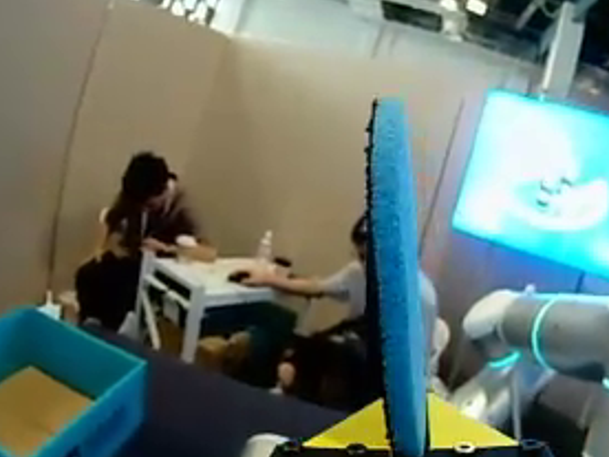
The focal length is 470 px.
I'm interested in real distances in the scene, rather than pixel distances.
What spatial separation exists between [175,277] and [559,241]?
159.3 centimetres

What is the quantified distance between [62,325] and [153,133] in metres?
2.010

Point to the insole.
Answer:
(398, 250)

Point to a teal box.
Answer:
(23, 416)

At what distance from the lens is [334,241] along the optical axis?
8.039ft

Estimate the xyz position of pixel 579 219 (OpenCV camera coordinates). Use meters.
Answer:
(1.085, -0.032, 1.628)

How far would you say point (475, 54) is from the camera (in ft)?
21.633

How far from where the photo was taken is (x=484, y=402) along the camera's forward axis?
23.79 inches

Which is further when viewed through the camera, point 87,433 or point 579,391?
point 579,391

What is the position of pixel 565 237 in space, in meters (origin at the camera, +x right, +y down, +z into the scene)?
(1.042, 0.040, 1.666)

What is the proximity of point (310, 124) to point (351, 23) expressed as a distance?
5348 millimetres

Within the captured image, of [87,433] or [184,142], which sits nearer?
[87,433]

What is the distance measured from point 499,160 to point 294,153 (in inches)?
44.82

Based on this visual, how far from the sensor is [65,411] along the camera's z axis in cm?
76.1

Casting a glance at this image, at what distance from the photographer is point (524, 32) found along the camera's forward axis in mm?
6216

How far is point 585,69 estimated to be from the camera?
603.3 cm

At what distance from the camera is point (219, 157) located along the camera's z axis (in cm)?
276.1

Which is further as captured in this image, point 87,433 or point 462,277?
point 462,277

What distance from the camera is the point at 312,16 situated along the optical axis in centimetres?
718.9
